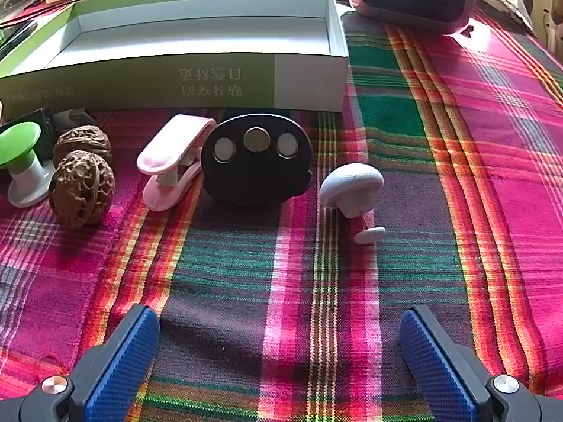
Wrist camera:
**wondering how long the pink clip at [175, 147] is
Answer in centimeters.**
4.5cm

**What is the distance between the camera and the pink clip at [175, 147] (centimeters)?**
14.5cm

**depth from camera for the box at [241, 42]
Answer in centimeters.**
25.5cm

